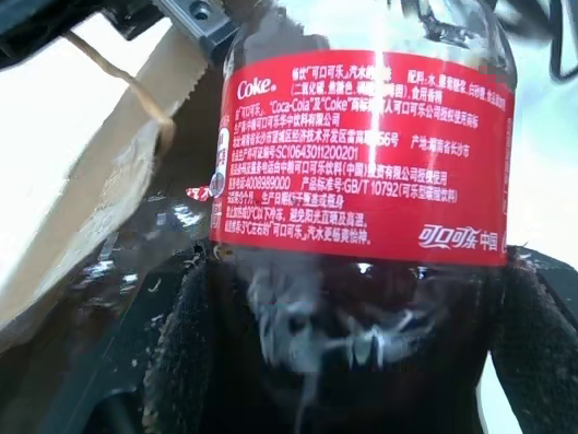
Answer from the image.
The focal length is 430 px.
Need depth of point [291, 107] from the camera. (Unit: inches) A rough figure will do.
3 in.
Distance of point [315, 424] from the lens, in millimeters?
69 mm.
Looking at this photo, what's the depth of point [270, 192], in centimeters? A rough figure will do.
7 cm.
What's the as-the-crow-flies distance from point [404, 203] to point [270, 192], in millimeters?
22 mm.
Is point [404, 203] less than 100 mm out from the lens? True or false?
True.
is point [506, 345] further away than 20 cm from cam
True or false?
False.
